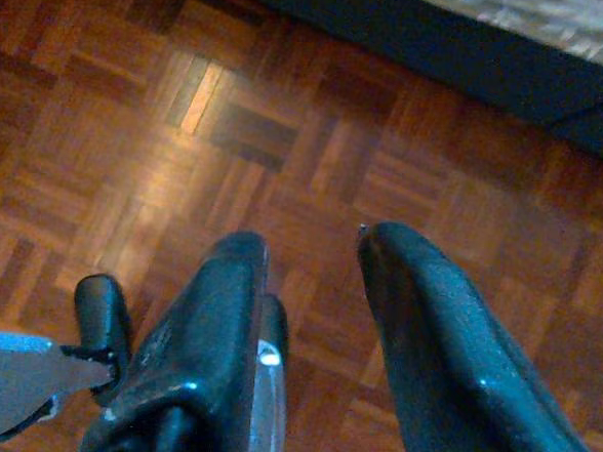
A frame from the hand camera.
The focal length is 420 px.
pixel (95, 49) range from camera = 64.7 centimeters
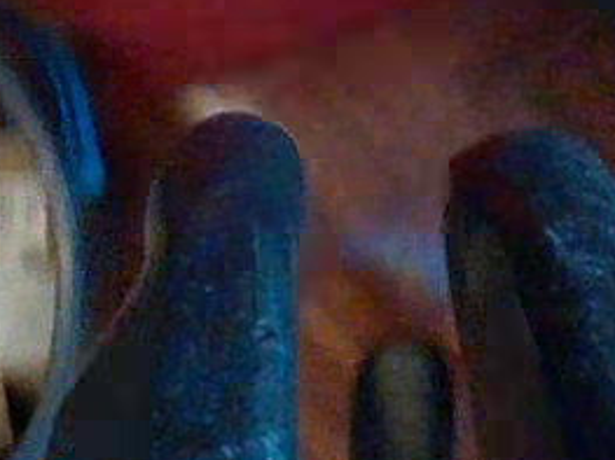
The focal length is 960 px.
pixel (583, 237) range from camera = 7.6 centimeters
